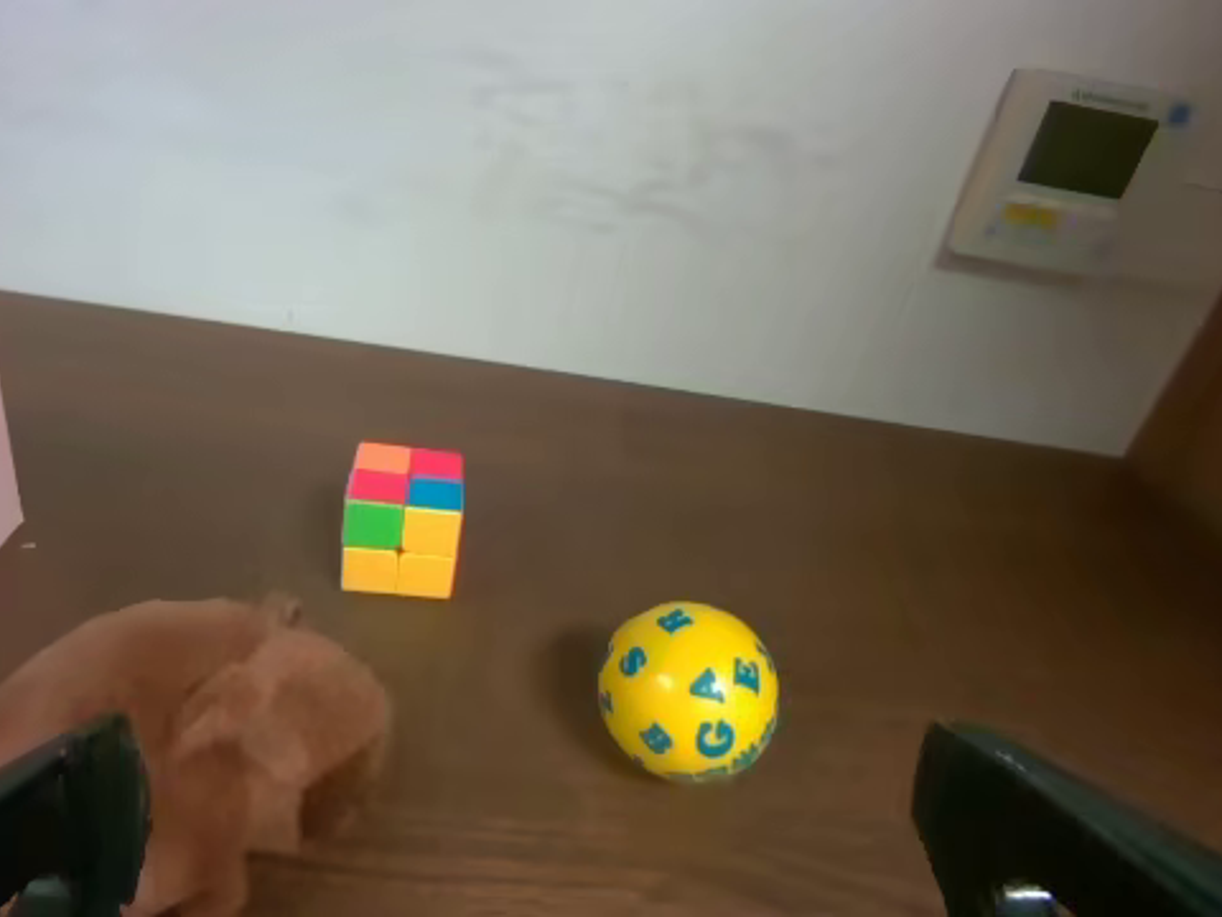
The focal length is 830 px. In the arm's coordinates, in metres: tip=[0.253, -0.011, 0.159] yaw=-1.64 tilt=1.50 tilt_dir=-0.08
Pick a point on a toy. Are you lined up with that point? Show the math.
Toy: pixel (255, 709)
Going straight down, the gripper lands: below the image
Error right in the image ≈ -0.062 m
Error up in the image ≈ 0.098 m
Image right, in the arm's axes = (cos(yaw), sin(yaw)) = (cos(-1.64), sin(-1.64)) = (-0.069, -0.998)
Image up, in the arm's axes = (-sin(yaw), cos(yaw)) = (0.998, -0.069)
Move = error right × image right + error up × image up = -0.062 × (-0.069, -0.998) + 0.098 × (0.998, -0.069) = (0.102, 0.055) m
Target = tip + move = (0.253, -0.011) + (0.102, 0.055) = (0.355, 0.044) m
Length of the move = √(0.102² + 0.055²) = 0.116 m
Lined up (within 0.02 m)? 0.116 ≥ 0.02, so no
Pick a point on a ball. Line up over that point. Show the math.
Ball: pixel (686, 676)
Going straight down, the gripper lands: below the image
Error right in the image ≈ 0.068 m
Error up in the image ≈ 0.142 m
Image right, in the arm's axes = (cos(yaw), sin(yaw)) = (cos(-1.64), sin(-1.64)) = (-0.069, -0.998)
Image up, in the arm's axes = (-sin(yaw), cos(yaw)) = (0.998, -0.069)
Move = error right × image right + error up × image up = 0.068 × (-0.069, -0.998) + 0.142 × (0.998, -0.069) = (0.137, -0.078) m
Target = tip + move = (0.253, -0.011) + (0.137, -0.078) = (0.390, -0.089) m
Length of the move = √(0.137² + (-0.078)²) = 0.158 m
Lined up already (within 0.02 m)? 0.158 ≥ 0.02, so no
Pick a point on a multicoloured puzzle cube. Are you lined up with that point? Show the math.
Multicoloured puzzle cube: pixel (403, 497)
Going straight down, the gripper lands: below the image
Error right in the image ≈ -0.041 m
Error up in the image ≈ 0.232 m
Image right, in the arm's axes = (cos(yaw), sin(yaw)) = (cos(-1.64), sin(-1.64)) = (-0.069, -0.998)
Image up, in the arm's axes = (-sin(yaw), cos(yaw)) = (0.998, -0.069)
Move = error right × image right + error up × image up = -0.041 × (-0.069, -0.998) + 0.232 × (0.998, -0.069) = (0.234, 0.025) m
Target = tip + move = (0.253, -0.011) + (0.234, 0.025) = (0.487, 0.014) m
Length of the move = √(0.234² + 0.025²) = 0.235 m
Lined up (within 0.02 m)? 0.235 ≥ 0.02, so no
